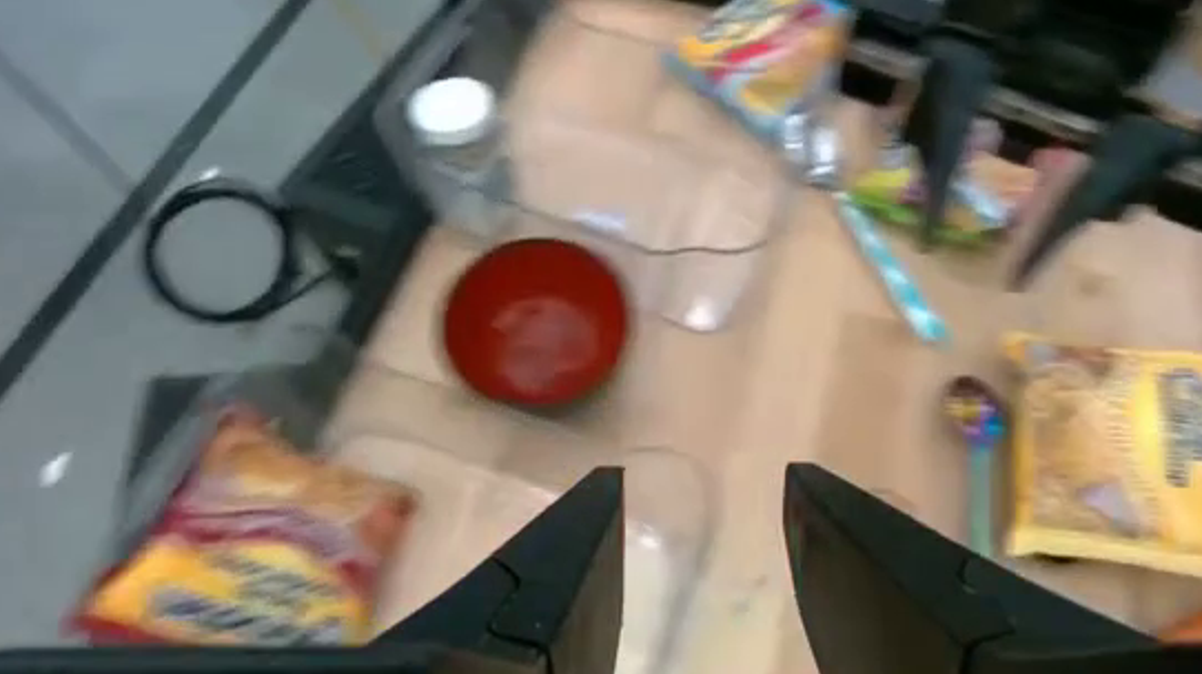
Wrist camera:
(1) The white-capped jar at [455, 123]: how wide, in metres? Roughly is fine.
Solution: 0.05
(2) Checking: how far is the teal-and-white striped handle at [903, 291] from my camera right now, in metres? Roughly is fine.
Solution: 0.48
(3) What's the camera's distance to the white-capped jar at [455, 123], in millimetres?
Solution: 423
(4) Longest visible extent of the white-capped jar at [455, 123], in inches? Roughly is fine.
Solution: 4
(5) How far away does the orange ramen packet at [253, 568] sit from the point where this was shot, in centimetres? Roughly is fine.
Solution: 34
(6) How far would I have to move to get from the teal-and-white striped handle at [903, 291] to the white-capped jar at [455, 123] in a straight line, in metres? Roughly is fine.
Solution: 0.31
